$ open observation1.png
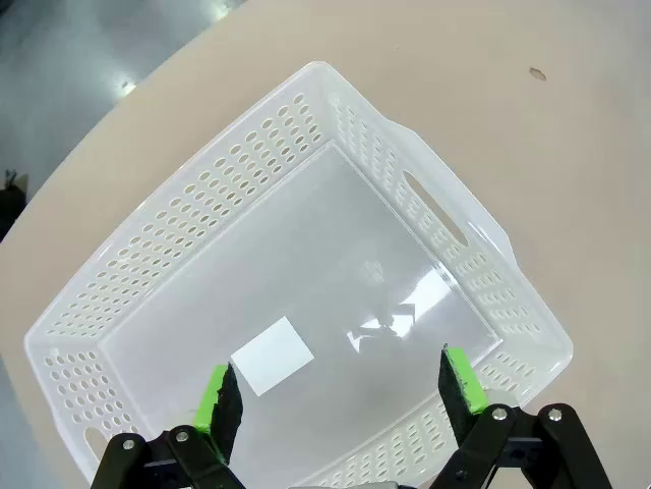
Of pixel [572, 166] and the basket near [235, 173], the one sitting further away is pixel [572, 166].
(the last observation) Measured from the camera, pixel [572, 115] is 260 mm away.
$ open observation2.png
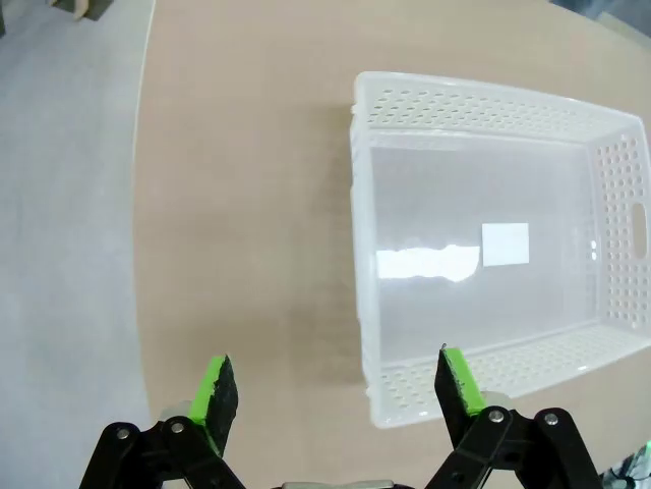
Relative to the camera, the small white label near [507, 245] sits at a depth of 314 mm.
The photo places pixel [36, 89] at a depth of 815 mm.
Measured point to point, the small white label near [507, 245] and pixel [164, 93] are 327 mm apart.
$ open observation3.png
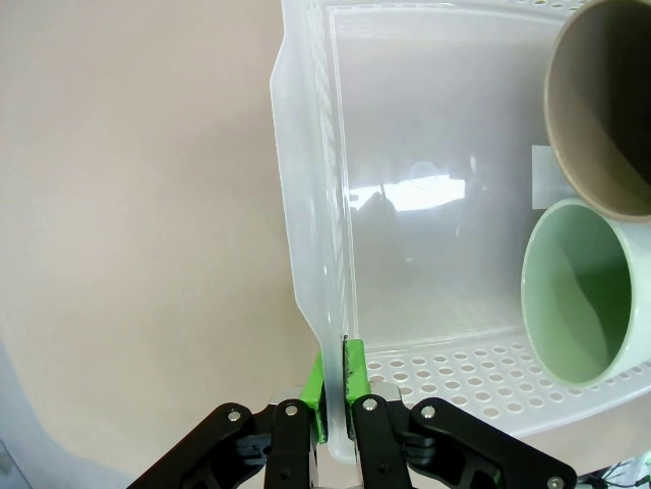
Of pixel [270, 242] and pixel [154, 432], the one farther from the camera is pixel [154, 432].
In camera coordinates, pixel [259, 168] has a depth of 210 mm.
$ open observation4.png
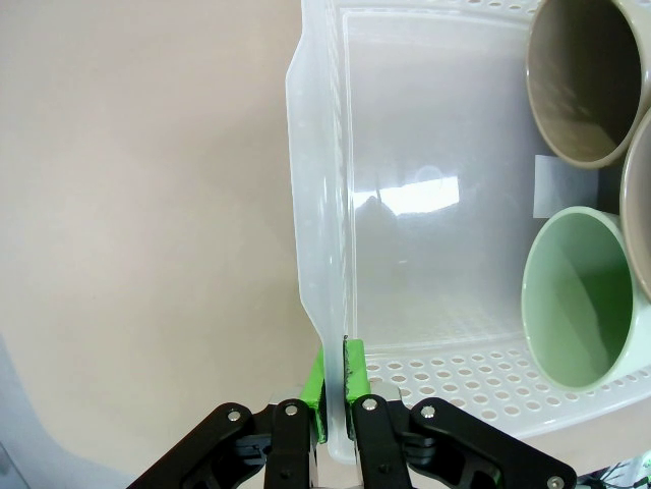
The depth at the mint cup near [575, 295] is 164 mm.
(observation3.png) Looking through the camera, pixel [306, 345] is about 234 mm away.
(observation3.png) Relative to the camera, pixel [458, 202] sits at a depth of 205 mm.
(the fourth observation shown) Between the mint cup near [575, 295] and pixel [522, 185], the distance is 73 mm.
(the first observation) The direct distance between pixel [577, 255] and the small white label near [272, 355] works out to 242 mm.
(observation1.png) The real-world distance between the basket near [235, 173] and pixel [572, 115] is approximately 292 mm.
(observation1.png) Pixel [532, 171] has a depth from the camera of 252 mm.
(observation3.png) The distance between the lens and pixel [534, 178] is 194 mm.
